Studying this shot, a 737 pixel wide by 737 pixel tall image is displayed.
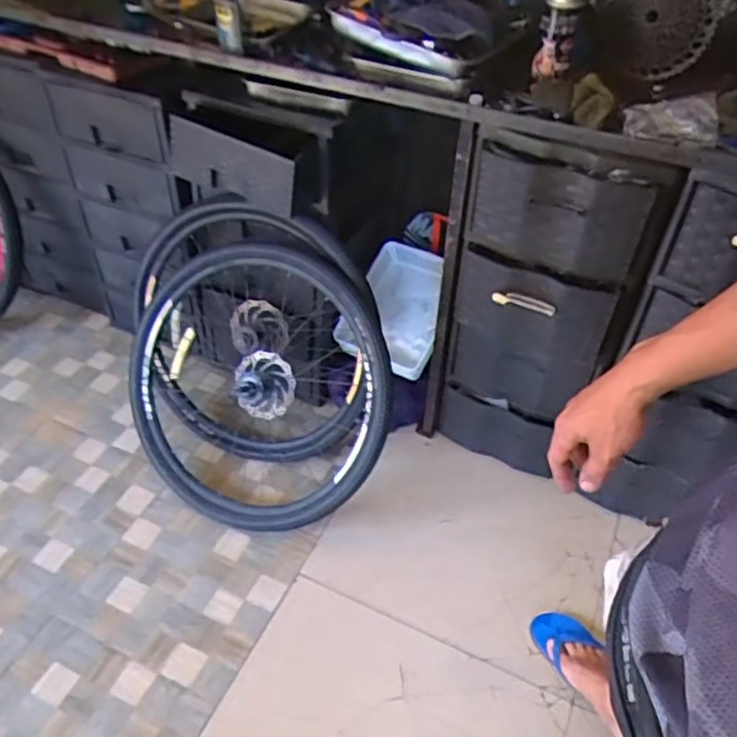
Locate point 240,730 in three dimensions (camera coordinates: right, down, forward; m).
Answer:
(-0.233, 0.657, 1.217)

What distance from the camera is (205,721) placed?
1235mm

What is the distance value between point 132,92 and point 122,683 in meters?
1.209

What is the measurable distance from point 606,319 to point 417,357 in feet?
1.963

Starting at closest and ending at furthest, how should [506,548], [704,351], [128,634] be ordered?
[704,351]
[128,634]
[506,548]

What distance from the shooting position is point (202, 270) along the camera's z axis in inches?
58.32

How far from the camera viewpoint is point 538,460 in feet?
5.143

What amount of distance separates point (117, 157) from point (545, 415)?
113.7 centimetres

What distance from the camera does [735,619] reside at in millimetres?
354

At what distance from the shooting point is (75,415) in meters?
1.728

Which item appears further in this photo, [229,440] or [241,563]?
[229,440]

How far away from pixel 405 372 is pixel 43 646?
983mm

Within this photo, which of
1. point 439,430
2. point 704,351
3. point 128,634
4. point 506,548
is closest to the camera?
point 704,351

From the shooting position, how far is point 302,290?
5.024ft

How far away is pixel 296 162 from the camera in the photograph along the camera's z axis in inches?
51.49

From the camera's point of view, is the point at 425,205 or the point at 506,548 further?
the point at 425,205

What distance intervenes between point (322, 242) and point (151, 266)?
47.5 cm

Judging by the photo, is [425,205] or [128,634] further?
[425,205]

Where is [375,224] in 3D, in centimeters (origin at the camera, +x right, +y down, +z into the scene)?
(1.7, -36.2, 168.4)

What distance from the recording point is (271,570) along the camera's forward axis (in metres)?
1.467

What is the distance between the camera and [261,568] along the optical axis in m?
1.469

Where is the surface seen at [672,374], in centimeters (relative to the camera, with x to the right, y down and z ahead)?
(25.9, 0.5, 57.3)

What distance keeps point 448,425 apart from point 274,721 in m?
0.765
